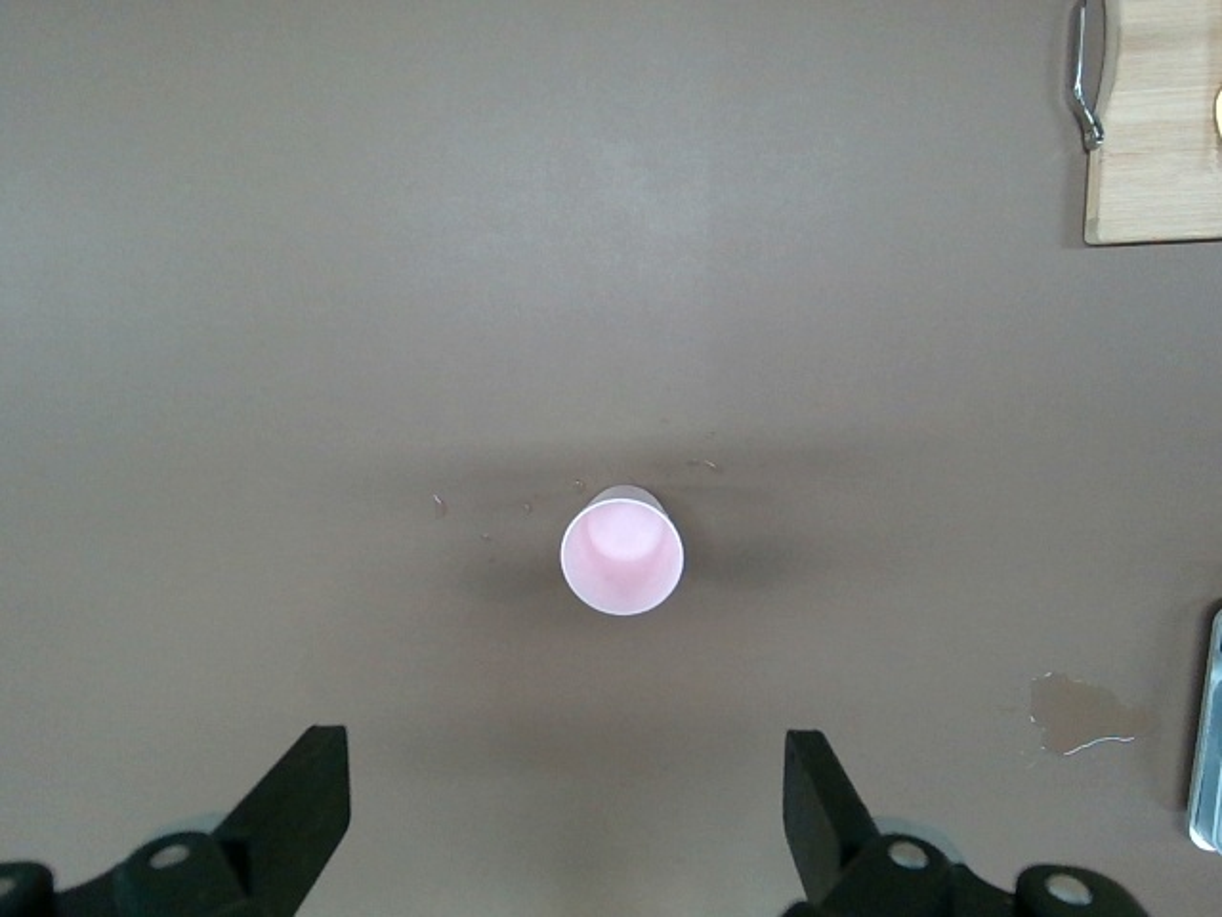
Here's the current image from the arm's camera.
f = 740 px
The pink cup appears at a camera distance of 55 centimeters.
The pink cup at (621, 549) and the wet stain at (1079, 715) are 38 centimeters apart.
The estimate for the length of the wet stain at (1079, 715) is 9 centimeters.
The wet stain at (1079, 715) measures 6 centimeters across.
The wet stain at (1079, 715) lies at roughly 57 centimeters from the camera.
